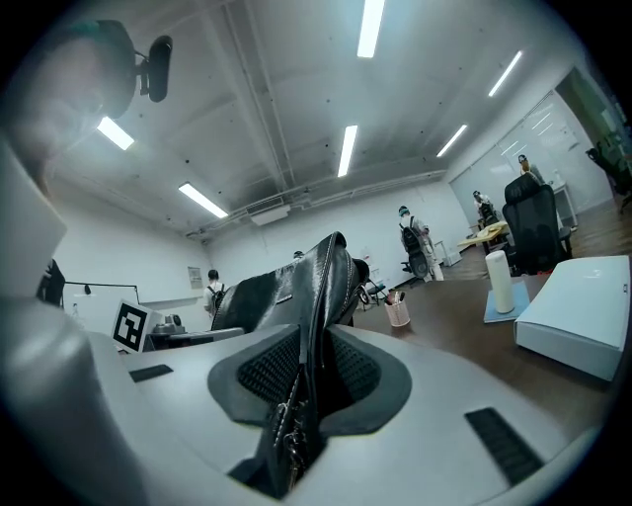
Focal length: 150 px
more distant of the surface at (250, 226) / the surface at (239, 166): The surface at (250, 226)
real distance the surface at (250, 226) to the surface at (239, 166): 1.86 metres
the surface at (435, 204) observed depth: 3.94 metres
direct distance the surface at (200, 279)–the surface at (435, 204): 7.29 metres
